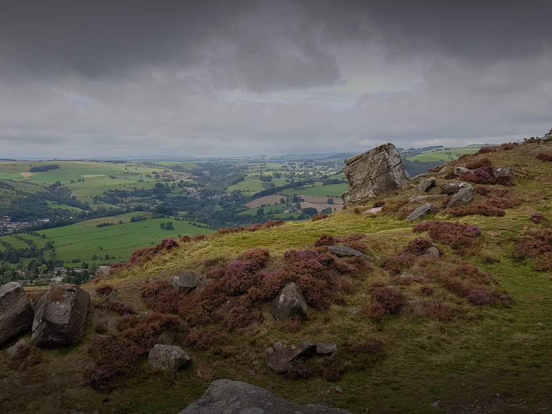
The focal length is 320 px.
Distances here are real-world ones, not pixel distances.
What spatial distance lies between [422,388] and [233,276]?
12435mm

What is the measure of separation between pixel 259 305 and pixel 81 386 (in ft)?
32.7

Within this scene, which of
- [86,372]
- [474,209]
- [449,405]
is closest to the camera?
[449,405]

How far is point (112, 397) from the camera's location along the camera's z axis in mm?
12791

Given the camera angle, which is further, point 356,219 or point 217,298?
point 356,219

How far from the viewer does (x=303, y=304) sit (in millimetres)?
18871

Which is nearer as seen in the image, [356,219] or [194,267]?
[194,267]

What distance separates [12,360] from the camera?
14104mm

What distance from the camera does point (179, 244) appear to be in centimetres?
3071

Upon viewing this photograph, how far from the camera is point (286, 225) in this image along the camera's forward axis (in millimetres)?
39153

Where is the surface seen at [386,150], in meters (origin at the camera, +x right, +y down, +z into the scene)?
(14.92, -7.72, 47.13)

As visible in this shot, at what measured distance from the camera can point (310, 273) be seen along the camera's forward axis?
21678 mm

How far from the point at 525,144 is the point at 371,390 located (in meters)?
53.4

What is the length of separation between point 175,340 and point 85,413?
597cm

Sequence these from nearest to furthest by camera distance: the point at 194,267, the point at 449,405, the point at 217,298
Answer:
the point at 449,405 < the point at 217,298 < the point at 194,267

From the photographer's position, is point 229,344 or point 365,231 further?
point 365,231

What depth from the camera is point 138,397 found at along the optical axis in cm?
1300

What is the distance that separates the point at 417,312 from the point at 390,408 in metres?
7.87

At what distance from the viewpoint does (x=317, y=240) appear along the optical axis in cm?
2889

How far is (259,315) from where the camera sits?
18706mm

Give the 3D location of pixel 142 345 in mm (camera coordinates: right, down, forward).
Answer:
(-6857, 7095, 15818)

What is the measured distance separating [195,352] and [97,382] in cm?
479

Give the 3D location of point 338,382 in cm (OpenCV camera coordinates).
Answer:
(243, 712, 1348)
